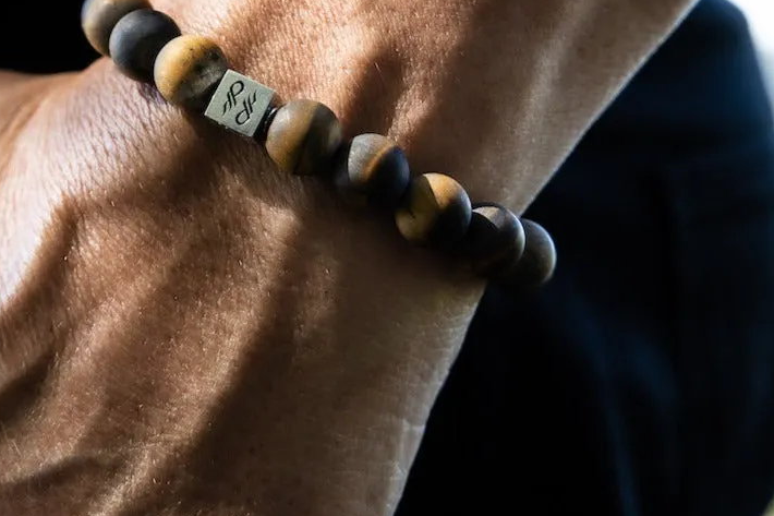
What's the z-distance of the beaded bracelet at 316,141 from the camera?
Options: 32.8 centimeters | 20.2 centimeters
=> 20.2 centimeters
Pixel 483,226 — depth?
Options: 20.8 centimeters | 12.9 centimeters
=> 20.8 centimeters
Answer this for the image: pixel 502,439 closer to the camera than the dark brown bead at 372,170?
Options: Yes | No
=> No
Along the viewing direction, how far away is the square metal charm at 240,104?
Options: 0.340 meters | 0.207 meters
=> 0.207 meters
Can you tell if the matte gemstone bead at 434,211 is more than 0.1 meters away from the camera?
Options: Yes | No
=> Yes
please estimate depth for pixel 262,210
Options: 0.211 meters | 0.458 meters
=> 0.211 meters
